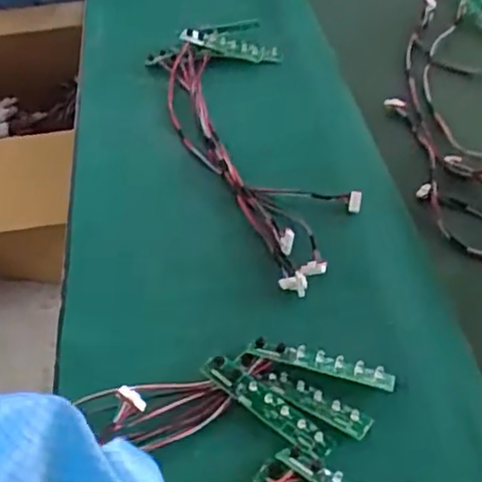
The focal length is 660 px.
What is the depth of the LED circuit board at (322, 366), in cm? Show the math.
Edge pixels: (250, 343), (395, 383)
True size ~ 12.4 cm
Apparent size = sqrt((395 - 250)**2 + (383 - 343)**2) = 150 px
Distance = focal length * true size / apparent size = 660 * 12.4 / 150 = 54.6 cm
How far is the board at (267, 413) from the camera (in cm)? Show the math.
Edge pixels: (207, 361), (329, 453)
True size ~ 12.1 cm
Apparent size = sqrt((329 - 207)**2 + (453 - 361)**2) = 153 px
Distance = focal length * true size / apparent size = 660 * 12.1 / 153 = 52.2 cm
